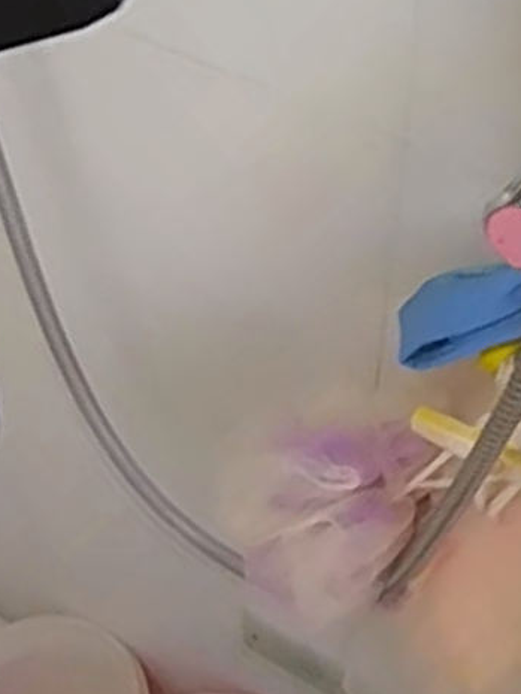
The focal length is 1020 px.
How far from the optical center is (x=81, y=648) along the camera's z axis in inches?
55.20

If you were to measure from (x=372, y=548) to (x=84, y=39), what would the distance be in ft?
1.25

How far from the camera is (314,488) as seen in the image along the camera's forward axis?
1.914 ft

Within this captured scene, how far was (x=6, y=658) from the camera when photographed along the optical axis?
137.8cm

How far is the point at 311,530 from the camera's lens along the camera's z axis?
57.8cm

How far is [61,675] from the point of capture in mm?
1404

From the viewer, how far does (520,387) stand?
0.45 m

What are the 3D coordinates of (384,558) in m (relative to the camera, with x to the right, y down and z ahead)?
(0.069, 0.118, 0.563)

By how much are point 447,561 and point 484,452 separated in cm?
11.4

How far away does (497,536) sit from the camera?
1.858ft

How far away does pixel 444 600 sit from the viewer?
0.57 metres

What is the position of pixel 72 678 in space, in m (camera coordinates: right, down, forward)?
(-0.256, 0.454, 1.407)

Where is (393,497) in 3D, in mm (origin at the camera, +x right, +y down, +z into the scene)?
(80, 91, 611)

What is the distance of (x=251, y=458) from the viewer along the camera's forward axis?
0.63 metres
